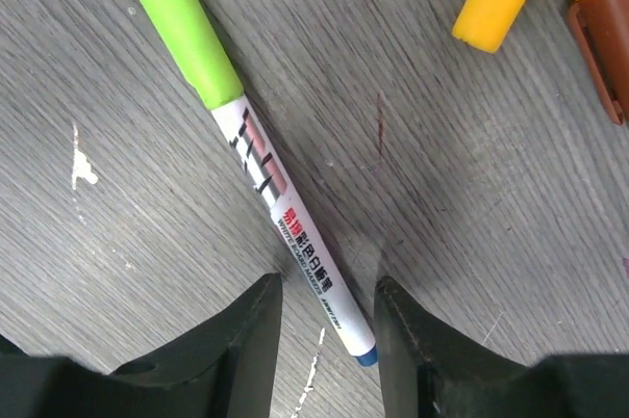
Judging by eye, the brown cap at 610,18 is 92 mm from the camera.
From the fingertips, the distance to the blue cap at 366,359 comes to 31 mm.
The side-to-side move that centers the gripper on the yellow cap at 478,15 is 33 mm right.
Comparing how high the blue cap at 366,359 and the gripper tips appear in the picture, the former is lower.
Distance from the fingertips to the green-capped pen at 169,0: 92 mm.
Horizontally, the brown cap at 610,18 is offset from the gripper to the right.
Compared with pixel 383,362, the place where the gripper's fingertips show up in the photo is higher.
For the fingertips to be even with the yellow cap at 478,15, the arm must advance 11 mm.
